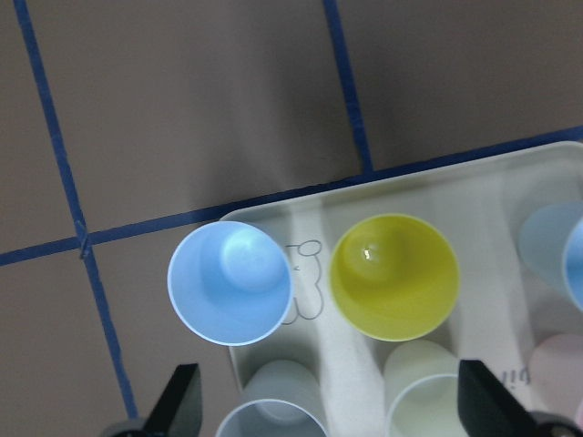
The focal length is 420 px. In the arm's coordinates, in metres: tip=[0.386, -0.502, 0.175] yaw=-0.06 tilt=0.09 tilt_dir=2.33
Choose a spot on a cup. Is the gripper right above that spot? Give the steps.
Cup: pixel (230, 277)
Spot straight below the gripper: (325, 281)
Gap right in the image: about -0.073 m
Gap up in the image: about 0.006 m
Image right, in the arm's axes = (cos(yaw), sin(yaw)) = (cos(-0.06), sin(-0.06)) = (0.998, -0.060)
Image up, in the arm's axes = (-sin(yaw), cos(yaw)) = (0.060, 0.998)
Move = gap right * image right + gap up * image up = -0.073 * (0.998, -0.060) + 0.006 * (0.060, 0.998) = (-0.072, 0.010) m
Target = tip + move = (0.386, -0.502) + (-0.072, 0.010) = (0.314, -0.492) m
Distance to move = sqrt((-0.072)^2 + 0.010^2) = 0.073 m
Lined up (within 0.02 m)? 0.073 >= 0.02, so no
